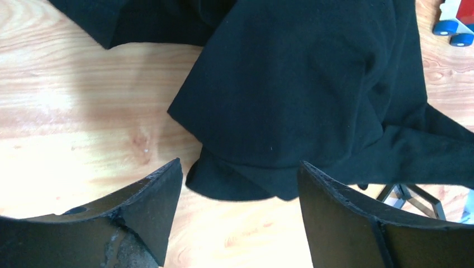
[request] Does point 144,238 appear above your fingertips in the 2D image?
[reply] no
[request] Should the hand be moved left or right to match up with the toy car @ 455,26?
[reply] right
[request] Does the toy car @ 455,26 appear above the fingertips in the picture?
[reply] yes
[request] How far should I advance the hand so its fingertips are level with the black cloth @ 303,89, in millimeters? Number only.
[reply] 56
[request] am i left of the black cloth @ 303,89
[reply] yes
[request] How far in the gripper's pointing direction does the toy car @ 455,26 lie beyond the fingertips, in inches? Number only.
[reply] 10.3
